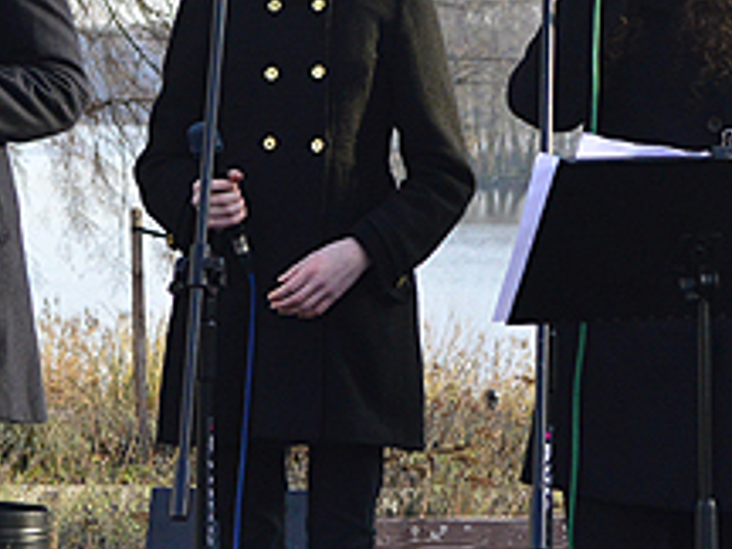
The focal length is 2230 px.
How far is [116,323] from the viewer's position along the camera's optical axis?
1344cm

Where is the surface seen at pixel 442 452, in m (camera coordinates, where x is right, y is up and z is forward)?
(0.35, -0.81, 10.21)

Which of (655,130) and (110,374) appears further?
(110,374)

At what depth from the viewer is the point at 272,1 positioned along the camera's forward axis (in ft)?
11.5

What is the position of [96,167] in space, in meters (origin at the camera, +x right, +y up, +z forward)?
(-1.63, 0.65, 13.58)

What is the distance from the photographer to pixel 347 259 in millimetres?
3391

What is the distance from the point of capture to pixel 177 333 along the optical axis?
340 cm

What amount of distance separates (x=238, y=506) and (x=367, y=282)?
0.40m

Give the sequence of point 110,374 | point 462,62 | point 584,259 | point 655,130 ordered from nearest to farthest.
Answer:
point 584,259 < point 655,130 < point 110,374 < point 462,62

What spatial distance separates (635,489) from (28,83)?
4.12 ft

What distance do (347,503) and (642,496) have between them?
1.57 ft

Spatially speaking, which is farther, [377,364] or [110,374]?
[110,374]

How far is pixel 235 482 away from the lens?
3.50 m

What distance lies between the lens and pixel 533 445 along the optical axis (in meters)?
3.19

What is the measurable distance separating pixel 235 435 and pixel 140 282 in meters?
9.37

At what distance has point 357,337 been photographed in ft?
11.3

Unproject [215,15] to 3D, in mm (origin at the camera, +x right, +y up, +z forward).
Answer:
(-215, 371, 3202)

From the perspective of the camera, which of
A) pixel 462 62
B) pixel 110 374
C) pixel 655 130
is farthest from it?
pixel 462 62

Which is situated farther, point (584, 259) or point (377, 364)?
point (377, 364)

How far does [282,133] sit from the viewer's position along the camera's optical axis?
3.47 meters

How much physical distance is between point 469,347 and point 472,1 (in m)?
7.33

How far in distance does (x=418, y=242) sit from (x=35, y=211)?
1040cm

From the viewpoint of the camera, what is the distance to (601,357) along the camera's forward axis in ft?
11.1
